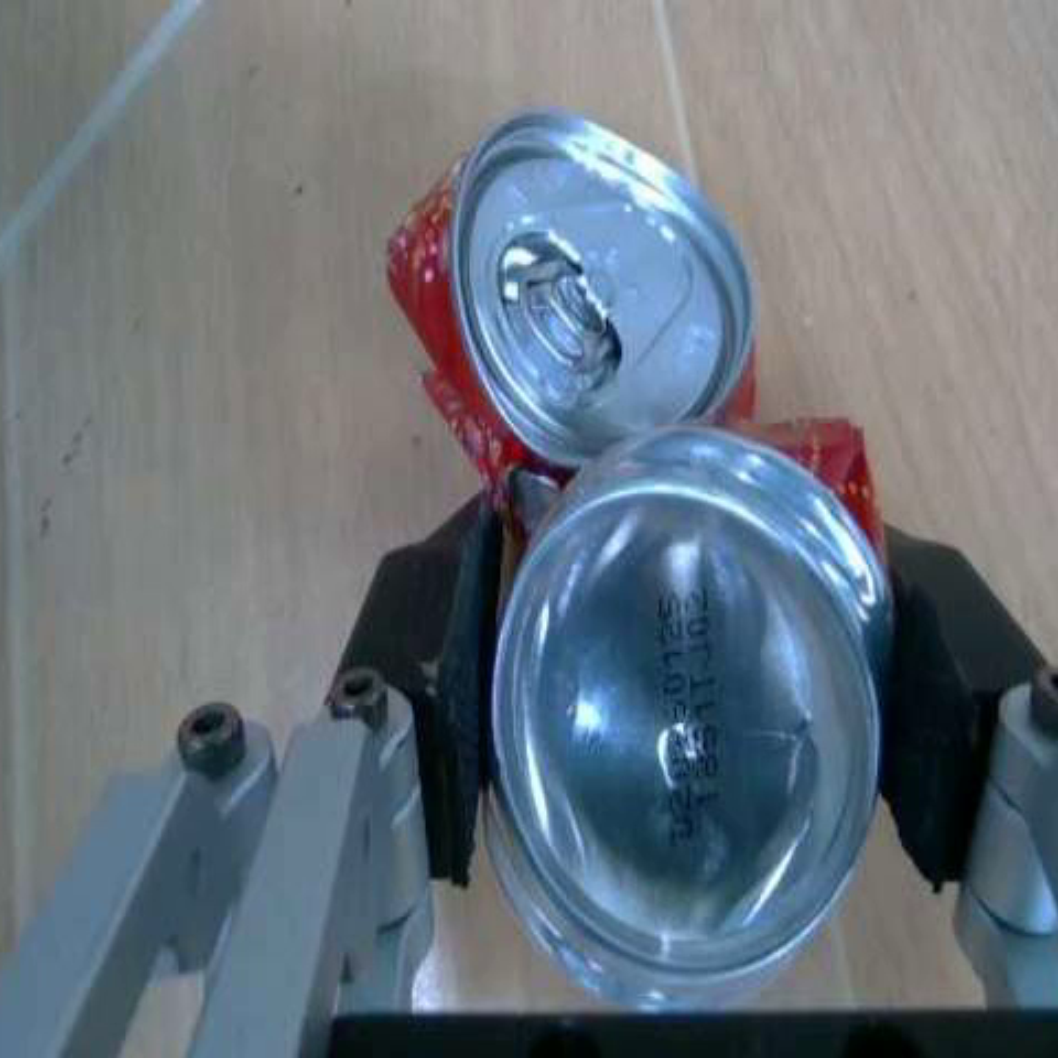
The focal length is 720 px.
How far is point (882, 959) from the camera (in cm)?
14.9
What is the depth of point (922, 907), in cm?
15.1
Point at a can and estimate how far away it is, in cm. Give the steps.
Position in the image: (571, 285)
Opposite edges: (422, 337), (728, 232)
Size in the image = √((728 - 422)² + (337 - 232)²) = 324 px
Physical size ≈ 5.9 cm
Depth = focal length × physical size / size in the image = 720 × 5.9 / 324 = 13.1 cm
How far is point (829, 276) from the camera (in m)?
0.173
